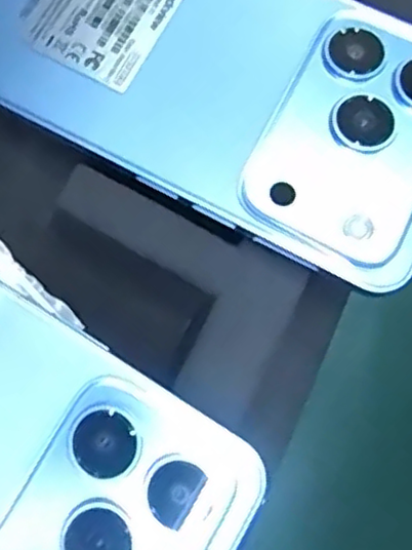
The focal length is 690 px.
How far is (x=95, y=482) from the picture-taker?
164 mm

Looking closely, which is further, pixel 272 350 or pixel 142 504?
pixel 272 350

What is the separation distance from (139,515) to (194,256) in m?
0.063

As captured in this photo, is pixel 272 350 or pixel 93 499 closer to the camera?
pixel 93 499

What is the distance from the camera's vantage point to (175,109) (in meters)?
0.186

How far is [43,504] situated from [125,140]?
9.1 cm

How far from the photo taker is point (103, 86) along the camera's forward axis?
185mm

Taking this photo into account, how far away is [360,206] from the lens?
0.588 ft

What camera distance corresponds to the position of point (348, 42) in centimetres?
18.7

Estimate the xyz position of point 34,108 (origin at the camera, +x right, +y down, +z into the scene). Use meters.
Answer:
(-0.047, -0.045, 0.181)

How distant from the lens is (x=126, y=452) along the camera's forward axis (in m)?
0.164

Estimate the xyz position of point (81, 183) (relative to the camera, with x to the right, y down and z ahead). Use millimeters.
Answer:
(-33, -24, 179)

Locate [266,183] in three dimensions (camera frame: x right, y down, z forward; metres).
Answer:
(0.016, -0.024, 0.180)

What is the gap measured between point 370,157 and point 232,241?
0.042m

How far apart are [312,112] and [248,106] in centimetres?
1.7

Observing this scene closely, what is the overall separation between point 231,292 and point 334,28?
7.8 centimetres

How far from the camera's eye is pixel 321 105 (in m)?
0.185

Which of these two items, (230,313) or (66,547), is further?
(230,313)

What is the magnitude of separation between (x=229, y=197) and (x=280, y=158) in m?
0.017

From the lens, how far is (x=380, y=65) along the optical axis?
0.187 metres

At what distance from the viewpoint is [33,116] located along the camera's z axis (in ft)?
0.594
